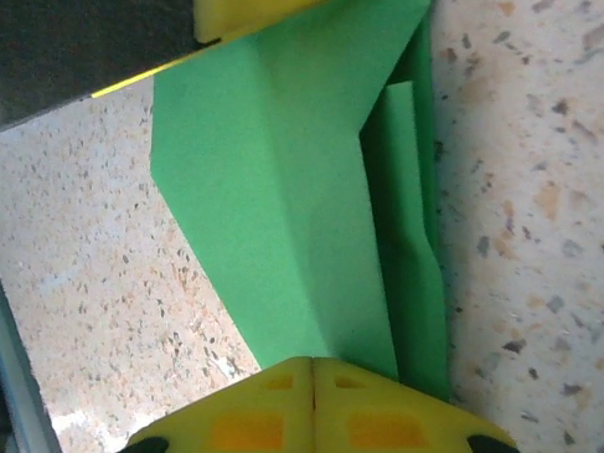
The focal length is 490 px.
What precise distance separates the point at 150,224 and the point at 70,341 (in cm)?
8.9

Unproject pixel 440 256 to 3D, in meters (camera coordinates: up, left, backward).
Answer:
(-0.005, -0.023, -0.081)

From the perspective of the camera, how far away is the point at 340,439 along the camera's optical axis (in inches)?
2.51

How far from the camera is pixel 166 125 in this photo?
0.133 m

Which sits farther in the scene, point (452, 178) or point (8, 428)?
point (8, 428)

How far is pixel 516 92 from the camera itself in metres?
0.071

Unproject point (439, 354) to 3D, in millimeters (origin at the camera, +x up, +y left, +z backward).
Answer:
(-21, -22, -79)

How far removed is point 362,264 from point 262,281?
3.1cm

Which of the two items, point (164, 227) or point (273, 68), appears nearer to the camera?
point (273, 68)

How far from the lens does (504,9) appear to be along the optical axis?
71 mm

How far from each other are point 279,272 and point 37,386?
220 millimetres

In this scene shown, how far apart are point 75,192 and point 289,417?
165 mm

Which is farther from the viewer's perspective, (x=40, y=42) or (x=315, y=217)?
(x=315, y=217)

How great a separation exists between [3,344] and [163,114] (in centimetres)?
24.8

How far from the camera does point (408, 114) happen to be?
7.7cm

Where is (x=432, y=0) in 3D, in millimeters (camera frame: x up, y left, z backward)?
(38, -22, -80)

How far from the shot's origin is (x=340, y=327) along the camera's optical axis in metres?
0.090

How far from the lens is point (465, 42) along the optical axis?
76 mm

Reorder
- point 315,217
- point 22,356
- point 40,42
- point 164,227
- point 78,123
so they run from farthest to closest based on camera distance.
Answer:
point 22,356 > point 78,123 > point 164,227 > point 315,217 > point 40,42

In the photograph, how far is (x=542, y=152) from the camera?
6.8cm

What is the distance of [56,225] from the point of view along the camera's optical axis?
0.716 ft

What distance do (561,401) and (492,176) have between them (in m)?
0.033

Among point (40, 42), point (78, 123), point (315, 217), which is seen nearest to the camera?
point (40, 42)
